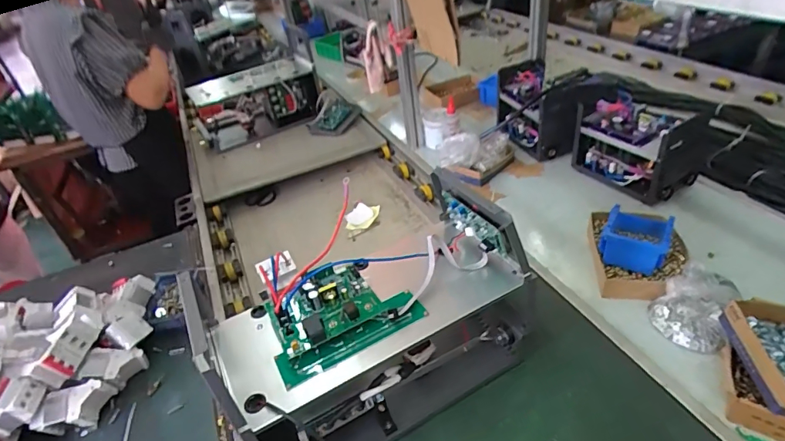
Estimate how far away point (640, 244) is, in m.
0.834
